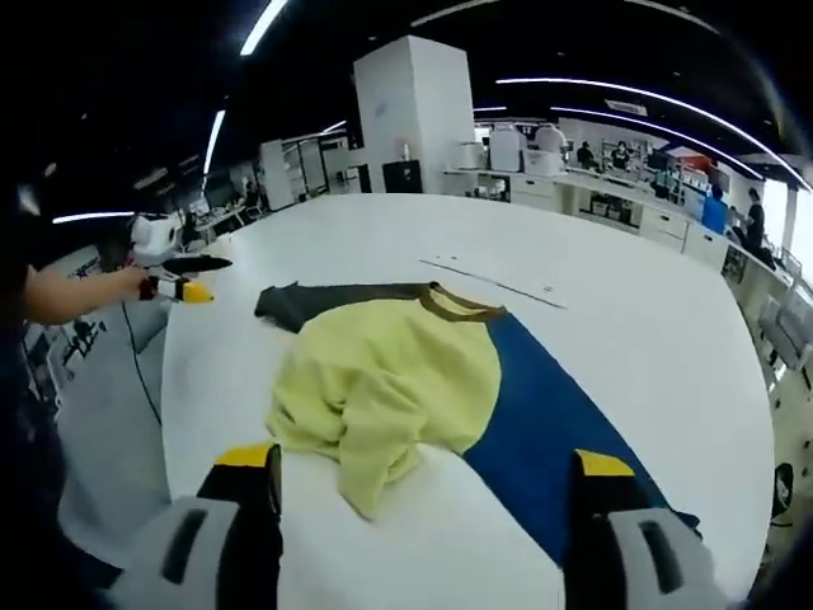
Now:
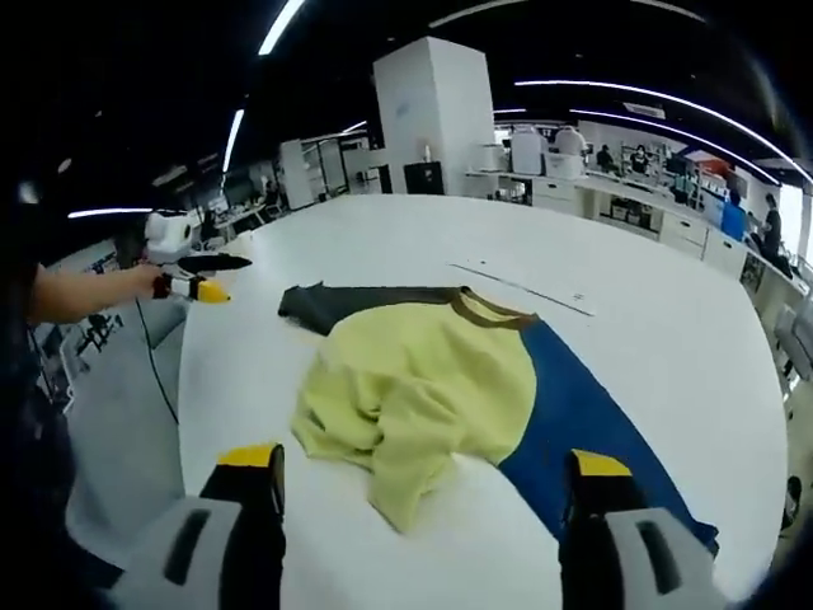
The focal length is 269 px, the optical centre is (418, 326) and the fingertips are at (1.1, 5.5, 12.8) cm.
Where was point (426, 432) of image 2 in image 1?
[388, 422]
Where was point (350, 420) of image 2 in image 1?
[319, 413]
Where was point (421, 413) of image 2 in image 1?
[383, 404]
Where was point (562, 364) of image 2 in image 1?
[528, 354]
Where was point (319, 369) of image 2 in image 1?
[290, 365]
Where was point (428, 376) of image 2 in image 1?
[395, 370]
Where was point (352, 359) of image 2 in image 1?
[321, 354]
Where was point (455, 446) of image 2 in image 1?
[415, 435]
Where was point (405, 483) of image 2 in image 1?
[369, 472]
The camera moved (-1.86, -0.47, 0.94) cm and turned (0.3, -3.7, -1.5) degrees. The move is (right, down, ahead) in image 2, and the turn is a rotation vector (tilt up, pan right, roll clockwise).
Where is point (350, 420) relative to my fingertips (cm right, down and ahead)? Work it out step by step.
In image 1: (319, 413)
Lens distortion: too large to triangulate
Depth by eye ≈ 23.0 cm
Right of the camera ≈ -6.2 cm
Down from the camera ≈ 8.7 cm
Offset = (right, down, depth) − fingertips = (-6.2, 8.7, 23.0) − (1.1, 5.5, 12.8) = (-7.3, 3.2, 10.2) cm
Between the fingers? no
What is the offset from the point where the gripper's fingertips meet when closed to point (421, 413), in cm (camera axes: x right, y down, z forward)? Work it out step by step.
In image 1: (383, 404)
Lens distortion: small
Corrected for the turn = (383, 404) rotated by (-0.3, 3.7, 1.5) degrees = (398, 404)
Disparity in x = 398 − 421 = -23 px
Pixels from centre = 398 − 418 = -20 px
Depth = (focal length × move right − pixels from centre × move ahead) / disparity = (269 × (-1.86) − (-20) × 0.94) / (-23) = (-500.34 − (-18.8)) / (-23) = -481.54 / (-23) = 20.9 cm
Right of the camera ≈ 0.2 cm
Down from the camera ≈ 7.0 cm
Offset = (right, down, depth) − fingertips = (0.2, 7.0, 20.9) − (1.1, 5.5, 12.8) = (-0.9, 1.5, 8.1) cm
Between the fingers? no
